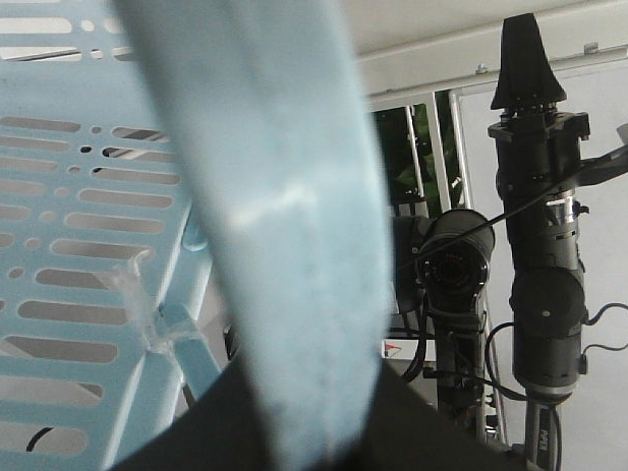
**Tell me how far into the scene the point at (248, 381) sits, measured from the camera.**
8 centimetres

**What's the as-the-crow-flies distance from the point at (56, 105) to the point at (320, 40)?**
31 centimetres

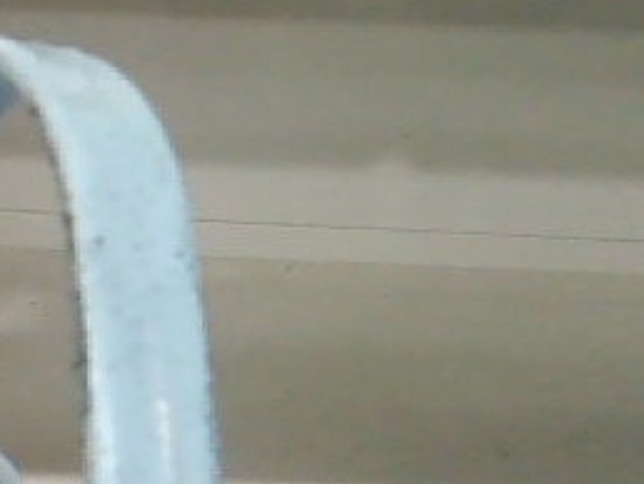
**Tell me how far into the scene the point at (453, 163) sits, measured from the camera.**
66 centimetres

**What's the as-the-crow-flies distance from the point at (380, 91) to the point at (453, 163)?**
6 centimetres

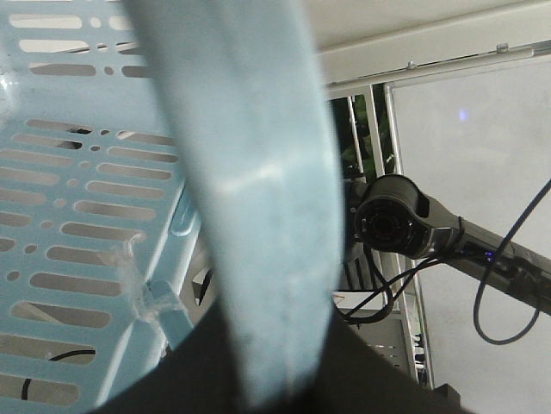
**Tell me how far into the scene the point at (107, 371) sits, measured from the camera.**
21 centimetres

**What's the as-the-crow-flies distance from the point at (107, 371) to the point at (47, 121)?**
22 centimetres

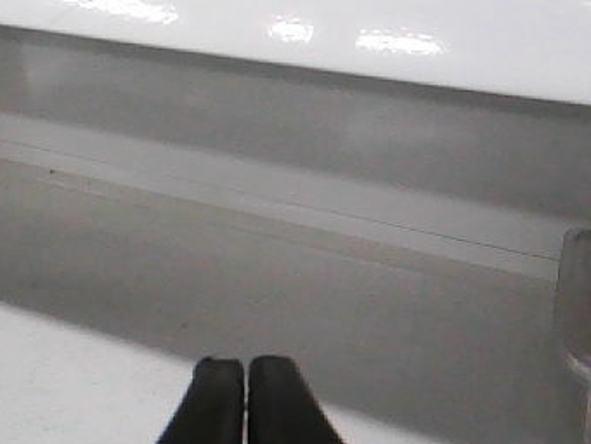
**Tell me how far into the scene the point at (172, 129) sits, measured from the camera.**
76 centimetres

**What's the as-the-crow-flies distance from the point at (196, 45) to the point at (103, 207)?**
52 centimetres

